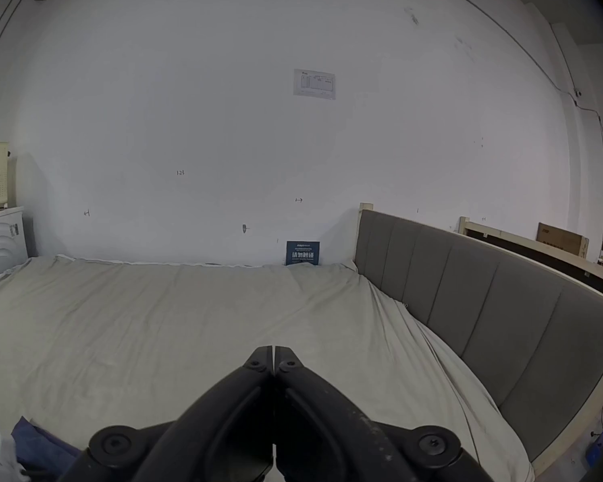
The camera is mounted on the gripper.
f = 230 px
Along the camera's viewing axis, the point at (x=265, y=185) is 43.8 inches out.
Of the point at (x=361, y=386) and the point at (x=396, y=274), the one with the larger depth is the point at (x=396, y=274).
Looking through the camera, the point at (x=148, y=257) is about 42.0 inches away.
